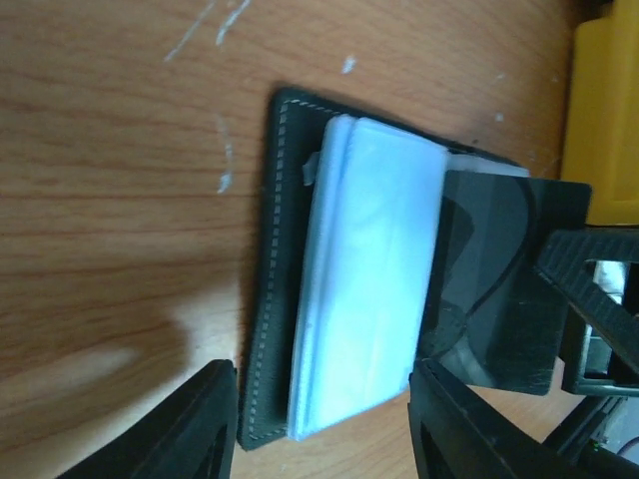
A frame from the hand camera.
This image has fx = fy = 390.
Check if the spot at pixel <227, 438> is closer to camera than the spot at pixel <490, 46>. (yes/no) yes
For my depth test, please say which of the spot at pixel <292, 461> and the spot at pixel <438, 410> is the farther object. Comparing how far the spot at pixel <292, 461> and the spot at pixel <438, 410> are from the camera, the farther is the spot at pixel <292, 461>.
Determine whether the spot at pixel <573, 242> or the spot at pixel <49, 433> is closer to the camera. Of the spot at pixel <573, 242> and the spot at pixel <49, 433>, nearest the camera position is the spot at pixel <49, 433>.
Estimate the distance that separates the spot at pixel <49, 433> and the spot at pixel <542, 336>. A string stretched from the spot at pixel <49, 433> to the spot at pixel <542, 336> would measure 16.3 cm.
